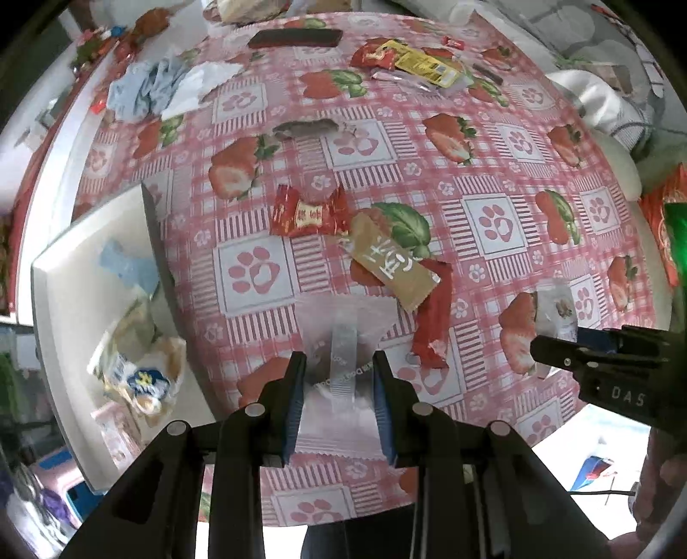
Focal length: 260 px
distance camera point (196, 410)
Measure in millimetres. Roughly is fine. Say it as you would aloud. One hundred seventy-six millimetres
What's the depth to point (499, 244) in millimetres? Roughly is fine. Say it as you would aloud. Two hundred thirty-five millimetres
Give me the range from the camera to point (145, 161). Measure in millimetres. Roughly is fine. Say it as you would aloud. Two hundred forty-five millimetres
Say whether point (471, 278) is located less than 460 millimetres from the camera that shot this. Yes
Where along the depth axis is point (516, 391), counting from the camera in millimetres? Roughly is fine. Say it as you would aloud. Two hundred nine millimetres
